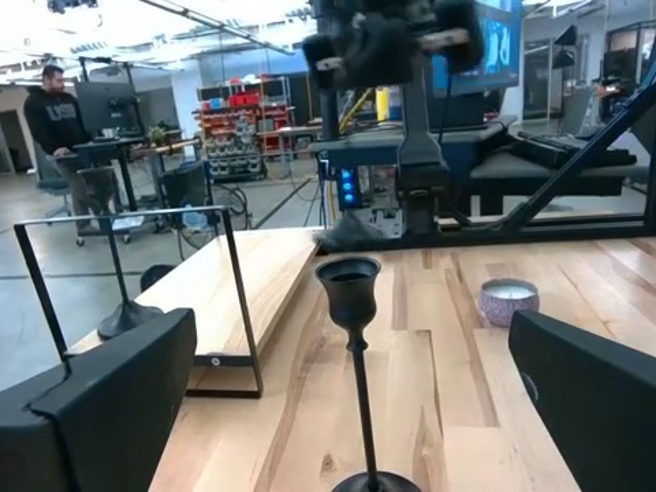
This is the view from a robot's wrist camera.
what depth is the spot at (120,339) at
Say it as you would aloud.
eight centimetres
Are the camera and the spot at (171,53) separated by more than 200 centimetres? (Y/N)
Y
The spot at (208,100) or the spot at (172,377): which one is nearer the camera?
the spot at (172,377)
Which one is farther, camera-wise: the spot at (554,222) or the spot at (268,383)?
the spot at (554,222)
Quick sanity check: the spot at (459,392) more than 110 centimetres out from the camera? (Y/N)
N
